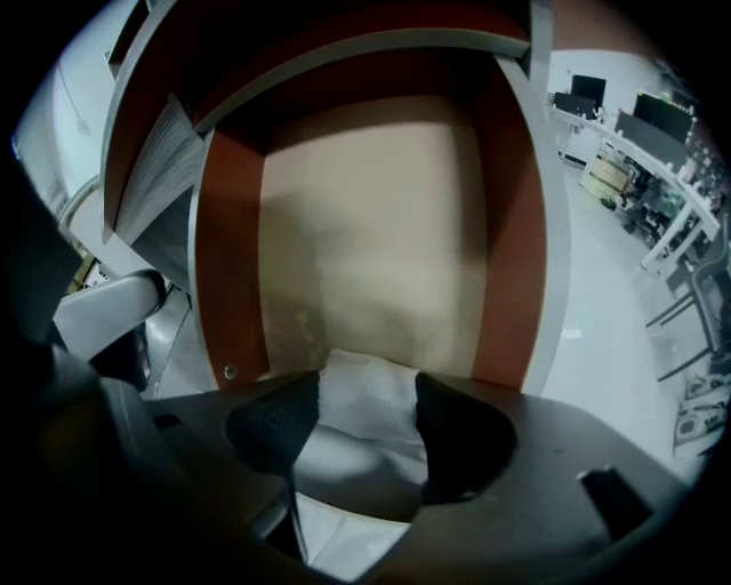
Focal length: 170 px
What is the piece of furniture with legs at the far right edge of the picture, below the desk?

It is a dark chair with thin legs.

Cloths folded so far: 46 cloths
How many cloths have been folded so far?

46 cloths.

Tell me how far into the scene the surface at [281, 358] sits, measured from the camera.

It's about 13.8 cm away.

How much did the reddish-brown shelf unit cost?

The photo can't show what the shelf unit cost, so I can't tell.

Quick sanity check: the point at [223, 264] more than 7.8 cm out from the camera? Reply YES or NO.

YES

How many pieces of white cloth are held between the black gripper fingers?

One.

